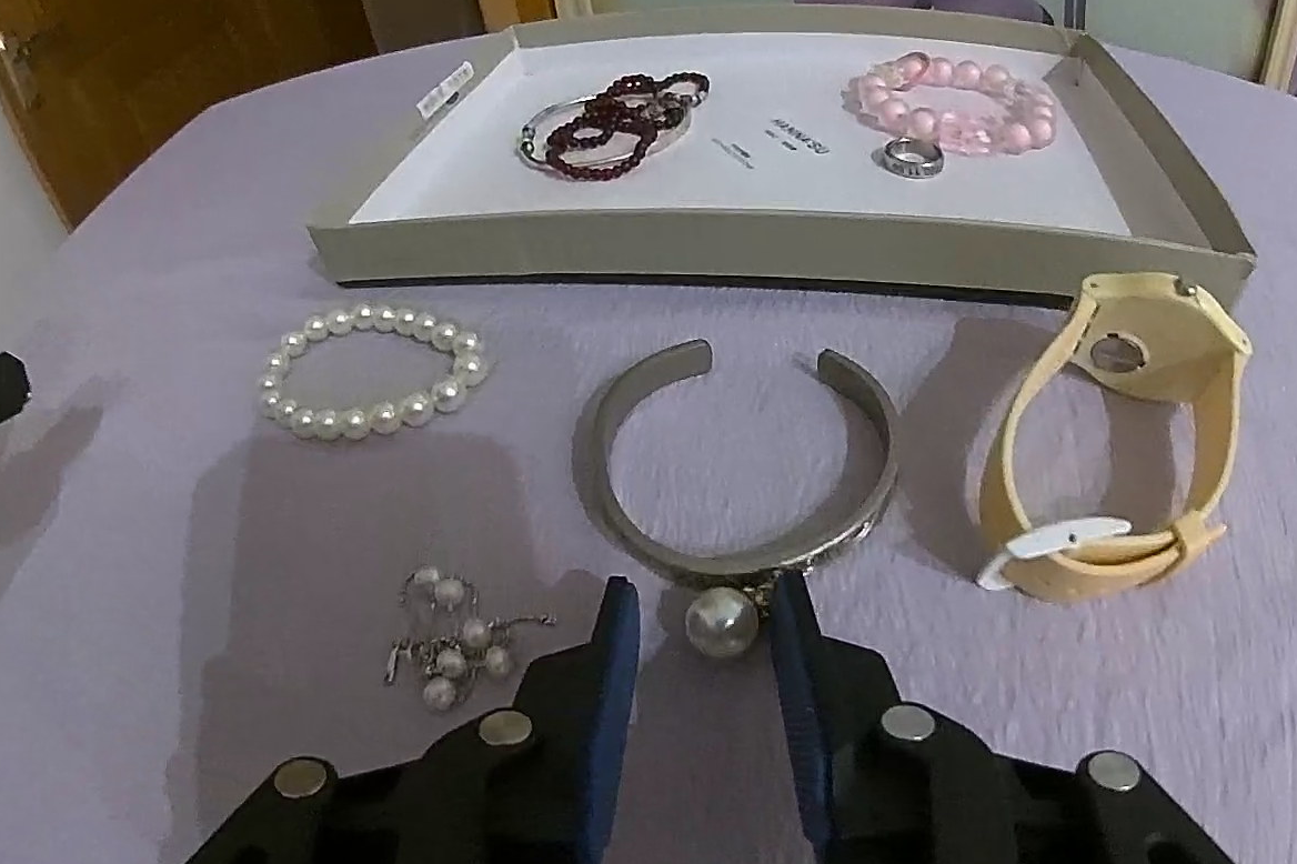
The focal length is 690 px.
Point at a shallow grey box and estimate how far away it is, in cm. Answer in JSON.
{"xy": [1185, 231], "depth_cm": 17.9}
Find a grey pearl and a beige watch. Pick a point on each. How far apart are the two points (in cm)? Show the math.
Grey pearl: at (722, 622), depth ≈ 11.9 cm
Beige watch: at (1148, 337), depth ≈ 13.3 cm
Gap across the image ≈ 11.3 cm
Depth gap = 13.3 - 11.9 = 1.4 cm
Total distance = sqrt(gap across the image^2 + depth gap^2) = sqrt(11.3^2 + 1.4^2) = 11.4 cm
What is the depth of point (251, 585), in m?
0.141
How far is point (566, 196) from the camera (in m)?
0.230
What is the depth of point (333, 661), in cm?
12.8
